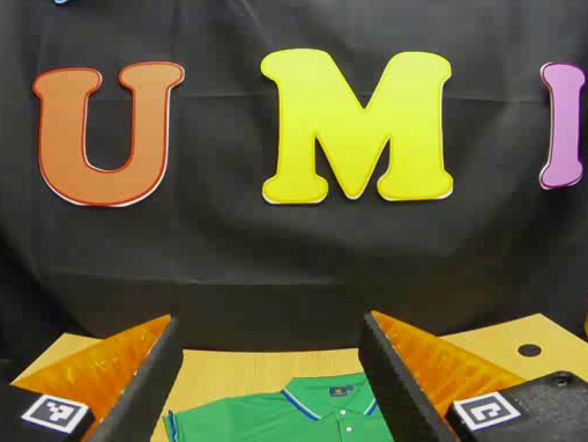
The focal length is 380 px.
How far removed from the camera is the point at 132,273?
2.024 ft

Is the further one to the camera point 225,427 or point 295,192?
point 295,192

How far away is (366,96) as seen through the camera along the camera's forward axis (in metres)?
0.586

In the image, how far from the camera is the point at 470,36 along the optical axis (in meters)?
0.576

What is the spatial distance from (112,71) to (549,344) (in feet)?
3.343

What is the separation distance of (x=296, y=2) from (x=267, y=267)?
535mm

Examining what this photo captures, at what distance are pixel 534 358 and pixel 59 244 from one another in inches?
36.07

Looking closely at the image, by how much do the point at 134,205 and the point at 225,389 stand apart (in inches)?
15.23

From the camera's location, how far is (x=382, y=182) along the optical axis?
612 mm

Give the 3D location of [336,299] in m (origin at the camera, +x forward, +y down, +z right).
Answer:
(0.654, 0.161, 0.077)

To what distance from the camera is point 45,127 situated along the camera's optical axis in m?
0.560

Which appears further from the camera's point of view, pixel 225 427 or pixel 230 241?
pixel 230 241

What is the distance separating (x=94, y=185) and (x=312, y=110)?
0.411m

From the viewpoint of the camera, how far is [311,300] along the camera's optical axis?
651 mm

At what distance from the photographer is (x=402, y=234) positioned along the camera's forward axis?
635 mm

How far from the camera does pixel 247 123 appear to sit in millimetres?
585

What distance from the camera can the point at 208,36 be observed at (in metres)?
0.555

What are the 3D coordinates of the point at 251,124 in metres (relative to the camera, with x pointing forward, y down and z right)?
(0.586, -0.179, -0.070)

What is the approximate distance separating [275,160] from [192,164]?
0.139 meters

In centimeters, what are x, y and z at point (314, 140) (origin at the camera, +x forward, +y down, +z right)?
(59.5, -15.0, 3.5)

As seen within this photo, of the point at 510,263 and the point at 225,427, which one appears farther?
the point at 510,263
